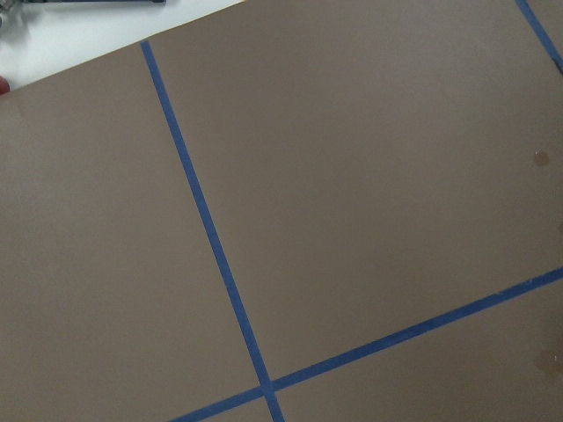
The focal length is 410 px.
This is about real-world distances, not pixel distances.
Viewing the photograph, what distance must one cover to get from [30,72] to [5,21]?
80mm

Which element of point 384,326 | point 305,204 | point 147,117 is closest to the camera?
point 384,326

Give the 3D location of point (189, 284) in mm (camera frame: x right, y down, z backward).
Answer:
(-92, 71, -406)

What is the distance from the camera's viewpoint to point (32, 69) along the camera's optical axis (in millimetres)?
573

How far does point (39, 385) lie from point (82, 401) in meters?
0.05

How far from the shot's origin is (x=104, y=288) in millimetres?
410

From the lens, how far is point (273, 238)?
40.9cm

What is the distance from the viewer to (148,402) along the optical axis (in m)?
0.39

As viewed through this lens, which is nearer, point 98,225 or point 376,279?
point 376,279

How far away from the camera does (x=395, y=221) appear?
0.40 meters

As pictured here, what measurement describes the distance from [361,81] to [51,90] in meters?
0.34

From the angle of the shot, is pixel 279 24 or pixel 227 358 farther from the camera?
pixel 279 24

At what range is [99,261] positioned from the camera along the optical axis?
1.363 ft

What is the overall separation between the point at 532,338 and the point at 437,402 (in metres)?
0.11

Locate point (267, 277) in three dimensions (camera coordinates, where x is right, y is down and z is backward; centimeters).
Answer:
(-1.4, 6.3, -40.2)

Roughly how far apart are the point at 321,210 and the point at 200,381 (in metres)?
0.20

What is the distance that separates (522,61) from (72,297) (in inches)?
20.57

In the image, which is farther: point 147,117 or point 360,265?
point 147,117

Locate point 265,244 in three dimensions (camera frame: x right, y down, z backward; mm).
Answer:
(-17, 32, -408)

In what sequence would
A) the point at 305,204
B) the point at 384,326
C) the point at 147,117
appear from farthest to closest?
the point at 147,117, the point at 305,204, the point at 384,326

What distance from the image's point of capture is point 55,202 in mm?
430

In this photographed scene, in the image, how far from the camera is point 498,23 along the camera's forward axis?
0.44 meters

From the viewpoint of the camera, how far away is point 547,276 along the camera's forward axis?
0.39 m
